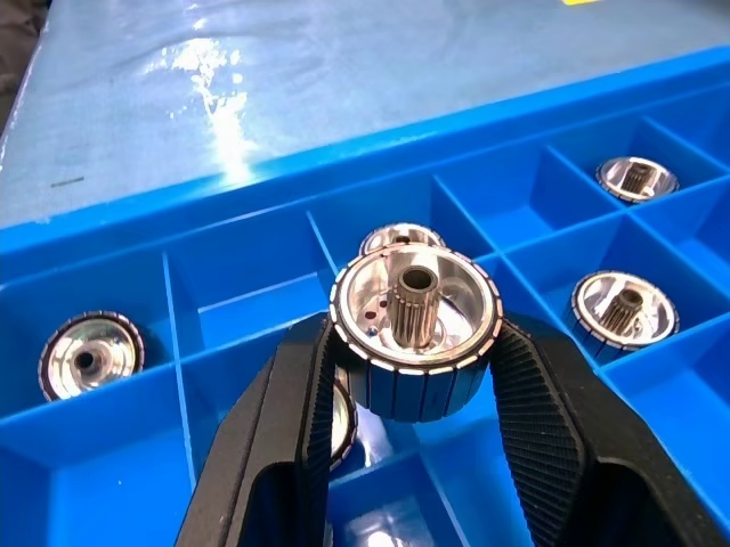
**Question:** Range to the roller near (414, 331)? [millimetres]
**Answer:** 88

**Question:** How far do you reckon the roller near (414, 331) is from the surface at (668, 214)? [millimetres]
**Answer:** 157

**Question:** Can you estimate how far the surface at (89, 58) is from the surface at (204, 509)? [millimetres]
**Answer:** 465

**Question:** dist the surface at (355, 278) to the surface at (421, 405)? [millimetres]
**Answer:** 29

**Question:** The surface at (353, 299): less than 220 millimetres from camera? True or false?
**Answer:** True

